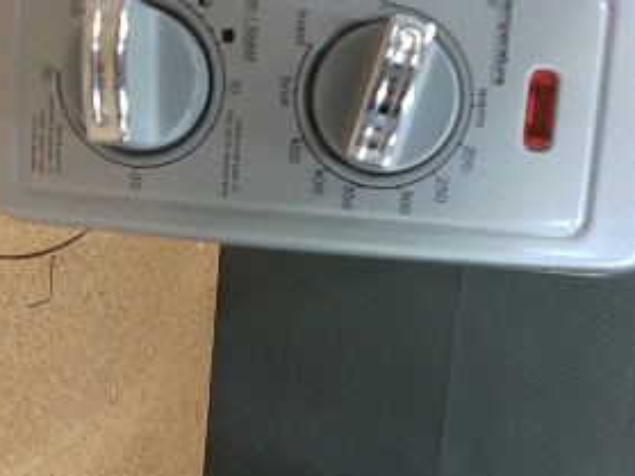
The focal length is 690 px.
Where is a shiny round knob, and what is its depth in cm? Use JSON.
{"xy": [388, 85], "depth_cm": 15.0}
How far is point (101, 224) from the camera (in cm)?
18.3
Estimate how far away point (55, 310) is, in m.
0.35
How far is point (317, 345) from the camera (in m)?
0.55
